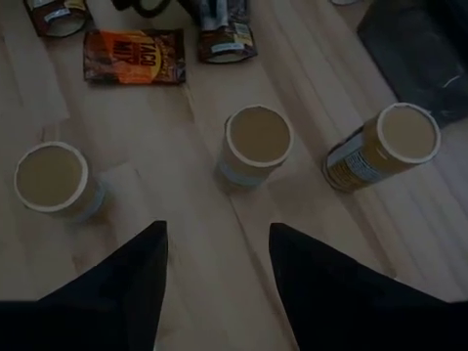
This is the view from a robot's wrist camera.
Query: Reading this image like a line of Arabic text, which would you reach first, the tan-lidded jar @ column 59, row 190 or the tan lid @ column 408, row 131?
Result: The tan lid.
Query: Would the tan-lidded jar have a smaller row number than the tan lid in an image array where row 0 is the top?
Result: No.
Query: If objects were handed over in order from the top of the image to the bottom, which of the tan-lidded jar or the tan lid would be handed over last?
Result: The tan-lidded jar.
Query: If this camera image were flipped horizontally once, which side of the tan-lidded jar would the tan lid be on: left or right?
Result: Left.
